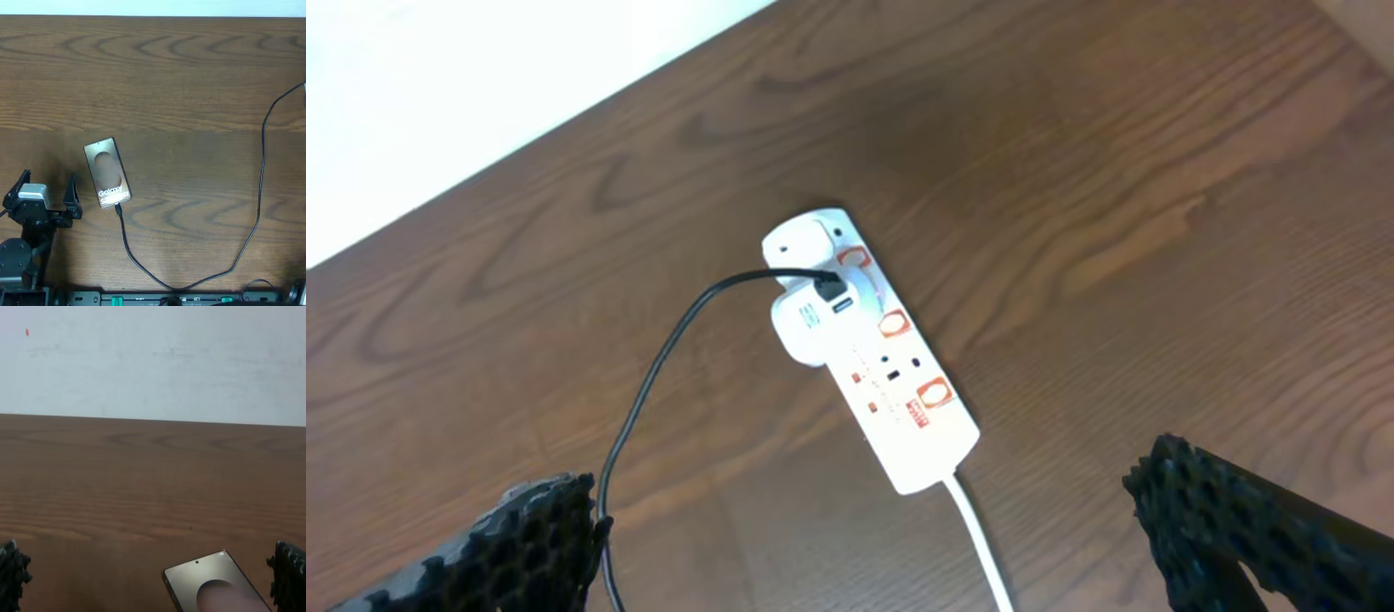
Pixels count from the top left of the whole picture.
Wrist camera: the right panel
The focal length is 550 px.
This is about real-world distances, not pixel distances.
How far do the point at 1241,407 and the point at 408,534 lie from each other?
60.4 cm

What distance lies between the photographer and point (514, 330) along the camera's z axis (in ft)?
1.473

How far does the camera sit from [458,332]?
458 mm

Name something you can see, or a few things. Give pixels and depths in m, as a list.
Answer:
- socket (871,351): 0.372 m
- charger (802,323): 0.351 m

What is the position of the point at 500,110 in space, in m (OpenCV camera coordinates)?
(-0.289, -0.161, 0.458)

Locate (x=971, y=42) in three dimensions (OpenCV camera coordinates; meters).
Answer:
(0.103, -0.211, 0.445)

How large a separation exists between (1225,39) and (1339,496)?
0.324 metres

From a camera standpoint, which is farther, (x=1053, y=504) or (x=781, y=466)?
(x=781, y=466)

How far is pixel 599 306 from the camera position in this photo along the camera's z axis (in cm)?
44.2

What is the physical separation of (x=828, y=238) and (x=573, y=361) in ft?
0.743

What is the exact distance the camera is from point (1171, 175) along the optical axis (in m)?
0.395

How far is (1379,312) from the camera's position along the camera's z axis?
1.145 feet

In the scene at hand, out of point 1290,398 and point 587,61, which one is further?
point 587,61

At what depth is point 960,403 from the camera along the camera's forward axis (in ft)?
1.246

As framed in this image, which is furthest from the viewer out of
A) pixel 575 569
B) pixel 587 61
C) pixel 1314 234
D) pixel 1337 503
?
pixel 587 61

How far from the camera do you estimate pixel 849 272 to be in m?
0.358

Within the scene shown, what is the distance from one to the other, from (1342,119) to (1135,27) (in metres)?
0.156

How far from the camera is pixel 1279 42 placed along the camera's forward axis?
1.318 feet
